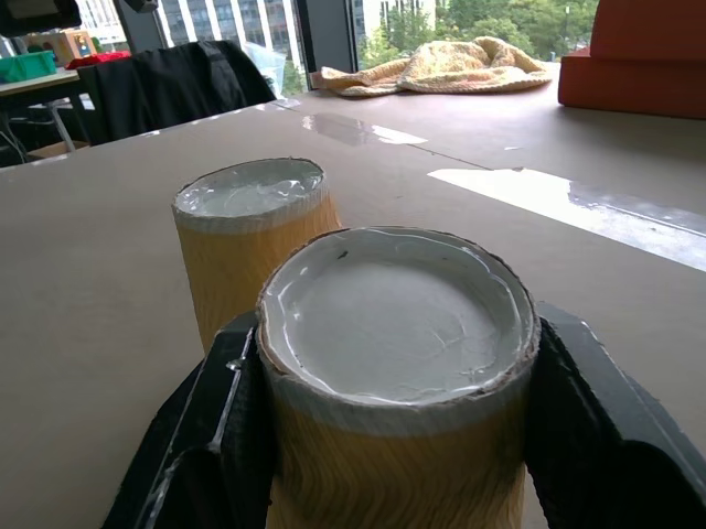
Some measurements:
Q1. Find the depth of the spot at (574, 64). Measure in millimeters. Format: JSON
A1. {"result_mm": 433}

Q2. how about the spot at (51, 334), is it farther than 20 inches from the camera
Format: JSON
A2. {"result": false}

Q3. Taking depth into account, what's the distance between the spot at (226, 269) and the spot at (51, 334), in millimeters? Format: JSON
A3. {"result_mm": 151}

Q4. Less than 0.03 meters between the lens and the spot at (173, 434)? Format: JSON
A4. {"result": false}

